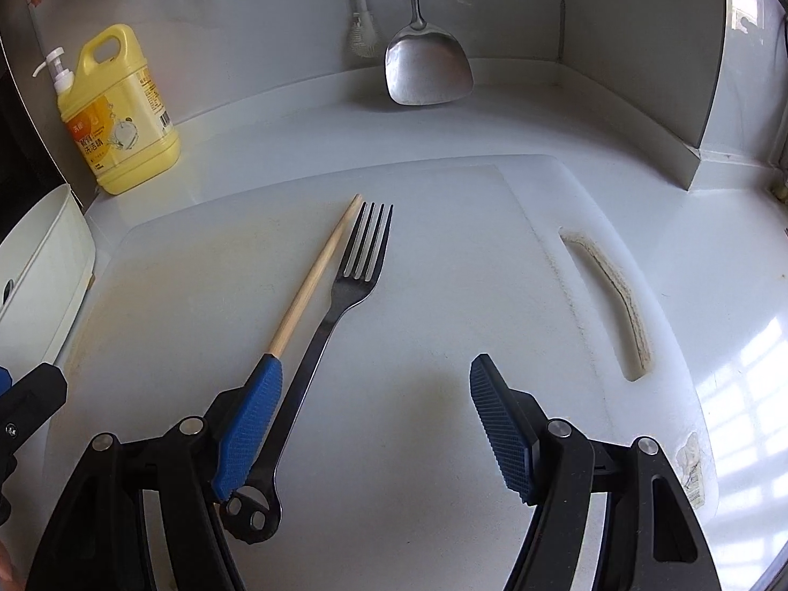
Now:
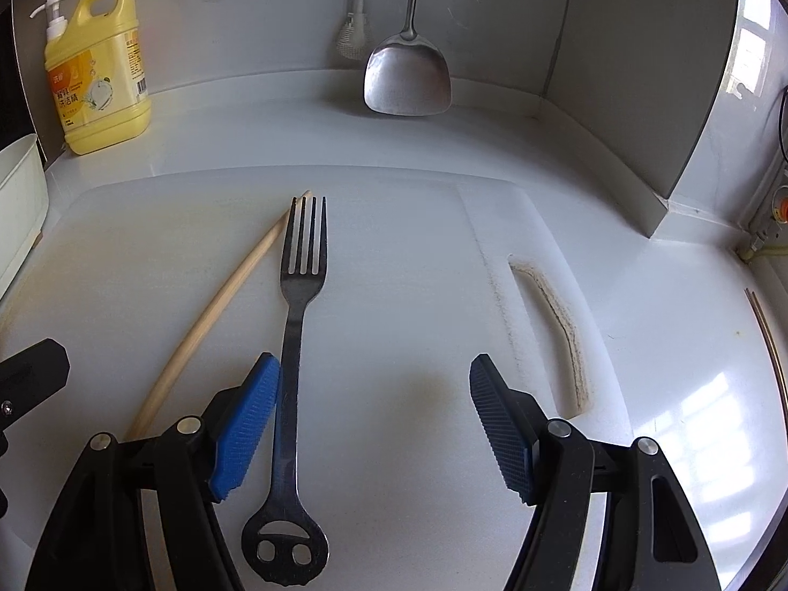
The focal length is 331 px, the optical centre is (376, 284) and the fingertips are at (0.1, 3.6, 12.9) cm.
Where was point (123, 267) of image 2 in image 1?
[184, 295]
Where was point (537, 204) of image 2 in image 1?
[575, 172]
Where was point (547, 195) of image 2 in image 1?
[583, 162]
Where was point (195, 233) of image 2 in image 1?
[253, 252]
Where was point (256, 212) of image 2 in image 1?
[312, 223]
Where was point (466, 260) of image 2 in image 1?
[520, 239]
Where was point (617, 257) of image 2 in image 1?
[659, 214]
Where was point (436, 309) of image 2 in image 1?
[499, 291]
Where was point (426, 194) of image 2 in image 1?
[470, 181]
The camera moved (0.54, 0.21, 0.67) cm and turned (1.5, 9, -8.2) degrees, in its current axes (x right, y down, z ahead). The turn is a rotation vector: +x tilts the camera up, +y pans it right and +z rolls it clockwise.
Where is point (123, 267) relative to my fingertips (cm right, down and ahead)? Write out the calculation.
Match in image 1: (184, 295)
Lens distortion: too large to triangulate
Depth ≈ 15.1 cm
Right of the camera ≈ -14.8 cm
Down from the camera ≈ -1.0 cm
From the fingertips = (right, down, depth) − fingertips = (-14.8, -1.0, 15.1) − (0.1, 3.6, 12.9) = (-14.9, -4.6, 2.2) cm
If I closed now, would that point be between the fingertips? no
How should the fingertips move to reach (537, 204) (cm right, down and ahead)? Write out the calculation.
Match in image 1: (575, 172)
Lens distortion: too large to triangulate
Depth ≈ 24.1 cm
Right of the camera ≈ 13.1 cm
Down from the camera ≈ -6.6 cm
From the fingertips = (right, down, depth) − fingertips = (13.1, -6.6, 24.1) − (0.1, 3.6, 12.9) = (13.0, -10.2, 11.2) cm
If I closed now, would that point be between the fingertips? no
